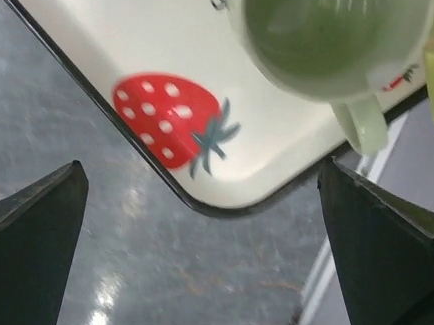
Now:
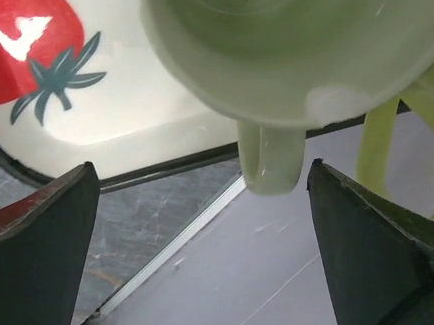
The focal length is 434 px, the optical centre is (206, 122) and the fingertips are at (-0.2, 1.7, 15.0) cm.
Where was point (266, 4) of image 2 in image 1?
[326, 39]
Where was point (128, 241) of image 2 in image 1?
[296, 249]
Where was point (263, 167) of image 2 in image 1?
[361, 128]
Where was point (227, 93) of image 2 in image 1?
[322, 93]
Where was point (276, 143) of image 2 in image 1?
[361, 110]
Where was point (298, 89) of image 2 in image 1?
[360, 75]
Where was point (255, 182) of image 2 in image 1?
[361, 146]
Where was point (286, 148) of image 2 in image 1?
[369, 111]
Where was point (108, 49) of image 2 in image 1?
[236, 108]
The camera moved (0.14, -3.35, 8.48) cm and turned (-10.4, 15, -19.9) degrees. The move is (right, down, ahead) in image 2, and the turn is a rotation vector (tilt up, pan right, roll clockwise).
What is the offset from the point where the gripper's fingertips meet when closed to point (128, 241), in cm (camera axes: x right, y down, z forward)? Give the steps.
Same point in image 1: (296, 249)
Lens distortion: small
Without the rotation = (296, 249) rotated by (10.4, -15, 19.9) degrees = (149, 170)
Parallax in y = 170 − 241 = -71 px
Pixels from centre = 170 − 122 = 48 px
Depth = (focal length × move down − pixels from centre × move ahead) / parallax = (434 × (-3.35) − 48 × 8.48) / (-71) = (-1453.9 − 407.04) / (-71) = -1860.94 / (-71) = 26.2 cm
Right of the camera = (x − centre x) × depth / focal length = (128 − 206) × 26.2 / 434 = -4.7 cm
Down from the camera = (y − centre y) × depth / focal length = (241 − 122) × 26.2 / 434 = 7.2 cm
Offset = (right, down, depth) − fingertips = (-4.7, 7.2, 26.2) − (-0.2, 1.7, 15.0) = (-4.5, 5.5, 11.2) cm
Between the fingers? no
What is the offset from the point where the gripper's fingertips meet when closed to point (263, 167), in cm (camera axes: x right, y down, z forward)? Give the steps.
Same point in image 1: (361, 128)
Lens distortion: small
Without the rotation = (361, 128) rotated by (10.4, -15, 19.9) degrees = (246, 83)
Parallax in y = 83 − 167 = -84 px
Pixels from centre = 83 − 122 = -39 px
Depth = (focal length × move down − pixels from centre × move ahead) / parallax = (434 × (-3.35) − (-39) × 8.48) / (-84) = (-1453.9 − (-330.72)) / (-84) = -1123.18 / (-84) = 13.4 cm
Right of the camera = (x − centre x) × depth / focal length = (263 − 206) × 13.4 / 434 = 1.8 cm
Down from the camera = (y − centre y) × depth / focal length = (167 − 122) × 13.4 / 434 = 1.4 cm
Offset = (right, down, depth) − fingertips = (1.8, 1.4, 13.4) − (-0.2, 1.7, 15.0) = (2.0, -0.3, -1.6) cm
Between the fingers? maybe
